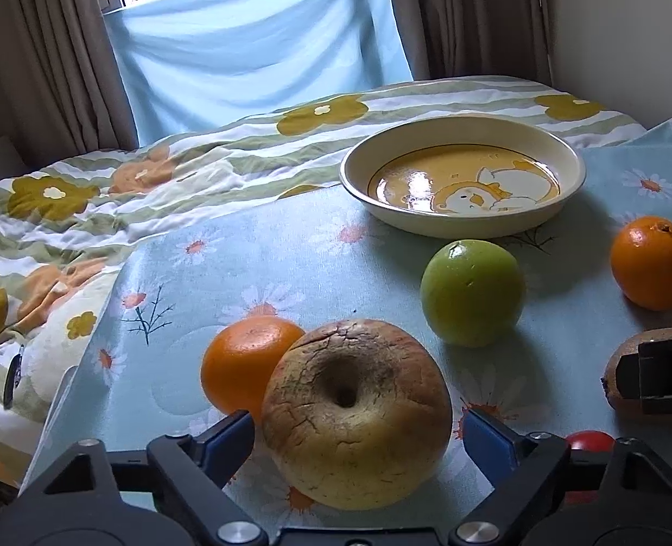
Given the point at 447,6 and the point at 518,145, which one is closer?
the point at 518,145

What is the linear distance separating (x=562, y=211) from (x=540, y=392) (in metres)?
0.169

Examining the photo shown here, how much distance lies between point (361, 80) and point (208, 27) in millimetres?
654

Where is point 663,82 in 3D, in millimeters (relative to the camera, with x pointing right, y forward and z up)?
(857, 732, 559)

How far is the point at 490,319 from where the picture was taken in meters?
0.179

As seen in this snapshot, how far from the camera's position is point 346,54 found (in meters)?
1.449

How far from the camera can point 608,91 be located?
0.988m

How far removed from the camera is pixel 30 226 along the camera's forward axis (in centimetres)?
89.3

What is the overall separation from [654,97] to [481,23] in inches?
27.83

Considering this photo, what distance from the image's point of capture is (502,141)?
35.6cm

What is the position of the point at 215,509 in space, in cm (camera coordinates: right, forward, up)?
(-2.3, 6.4, -4.3)

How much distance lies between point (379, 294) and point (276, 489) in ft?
0.436

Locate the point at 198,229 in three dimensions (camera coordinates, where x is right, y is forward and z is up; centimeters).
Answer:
(-13.2, 37.6, 4.4)

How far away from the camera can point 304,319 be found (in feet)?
0.814

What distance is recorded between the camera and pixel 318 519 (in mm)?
150

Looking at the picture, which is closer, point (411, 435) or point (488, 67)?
point (411, 435)

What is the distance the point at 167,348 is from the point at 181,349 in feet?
0.040

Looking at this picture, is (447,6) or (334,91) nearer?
(447,6)

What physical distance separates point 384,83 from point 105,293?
1.338 meters

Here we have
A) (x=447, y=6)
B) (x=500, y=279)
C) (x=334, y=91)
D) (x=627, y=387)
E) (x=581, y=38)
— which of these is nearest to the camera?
(x=627, y=387)

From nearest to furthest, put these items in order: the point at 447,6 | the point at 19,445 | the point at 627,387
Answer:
the point at 627,387, the point at 19,445, the point at 447,6

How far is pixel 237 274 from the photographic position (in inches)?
11.89

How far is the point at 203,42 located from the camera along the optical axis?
1.341 metres
